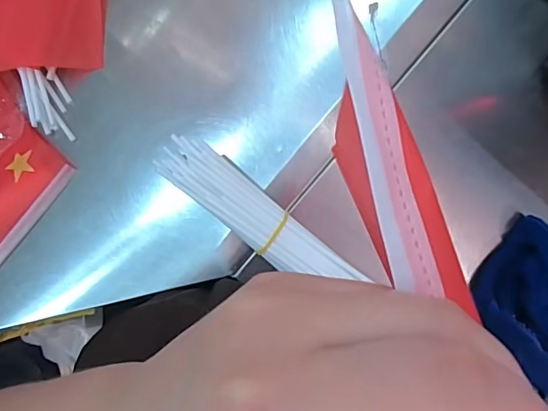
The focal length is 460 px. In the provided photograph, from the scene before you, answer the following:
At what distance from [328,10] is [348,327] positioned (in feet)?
1.36

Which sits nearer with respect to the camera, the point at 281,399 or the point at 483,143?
the point at 281,399

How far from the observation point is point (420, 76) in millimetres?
439

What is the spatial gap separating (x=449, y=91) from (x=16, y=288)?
1.537 ft

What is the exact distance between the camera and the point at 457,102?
1.444 ft

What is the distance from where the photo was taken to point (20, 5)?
470 millimetres

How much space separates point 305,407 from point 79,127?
0.46m

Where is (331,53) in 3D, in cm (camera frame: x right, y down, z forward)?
(5.1, -14.0, 44.4)

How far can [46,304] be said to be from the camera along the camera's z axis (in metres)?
0.46

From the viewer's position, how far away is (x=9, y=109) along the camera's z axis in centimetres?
48.2

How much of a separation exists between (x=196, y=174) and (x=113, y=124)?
0.12m

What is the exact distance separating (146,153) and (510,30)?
354 millimetres

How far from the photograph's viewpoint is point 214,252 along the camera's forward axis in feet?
1.45

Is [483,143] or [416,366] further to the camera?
[483,143]

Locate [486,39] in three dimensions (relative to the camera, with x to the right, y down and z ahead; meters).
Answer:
(0.188, -0.146, 0.438)

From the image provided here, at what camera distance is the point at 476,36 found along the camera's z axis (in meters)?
0.44

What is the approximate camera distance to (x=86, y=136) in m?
0.47

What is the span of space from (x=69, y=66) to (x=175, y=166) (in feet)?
0.57

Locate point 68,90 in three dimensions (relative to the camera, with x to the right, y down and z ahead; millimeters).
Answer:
(-217, -119, 482)

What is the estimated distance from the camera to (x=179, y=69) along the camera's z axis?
46.3cm
